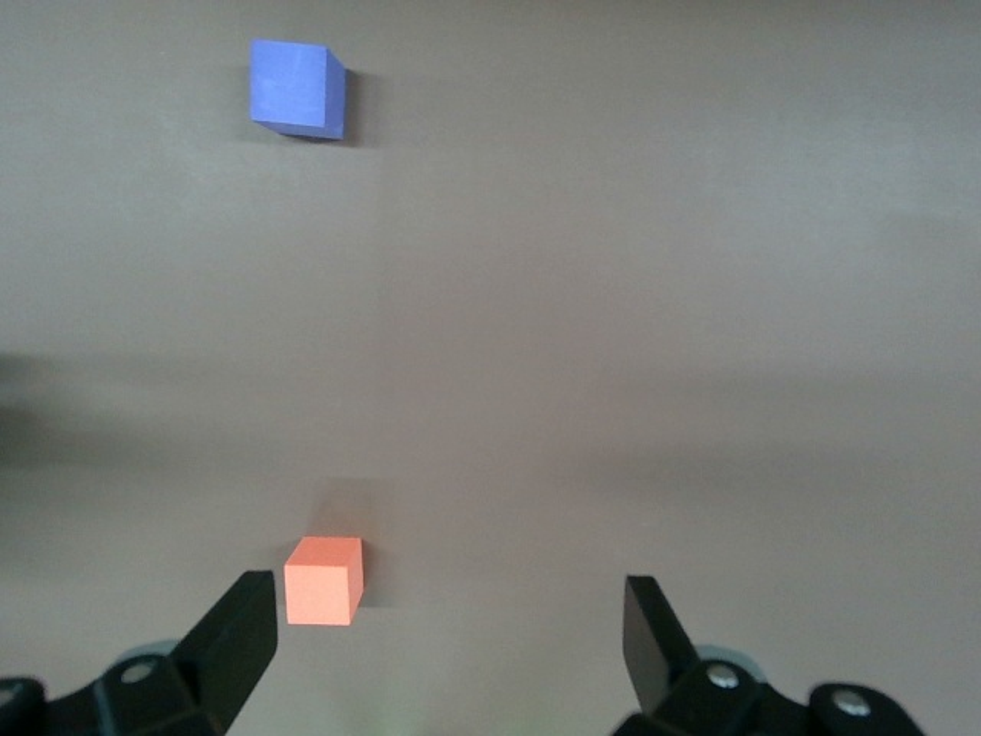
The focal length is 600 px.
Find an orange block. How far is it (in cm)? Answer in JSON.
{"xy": [325, 583], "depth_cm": 56.3}
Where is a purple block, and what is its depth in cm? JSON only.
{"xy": [295, 88], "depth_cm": 46.4}
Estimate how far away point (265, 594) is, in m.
0.146
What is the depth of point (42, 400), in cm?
58.2
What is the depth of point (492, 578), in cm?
62.5
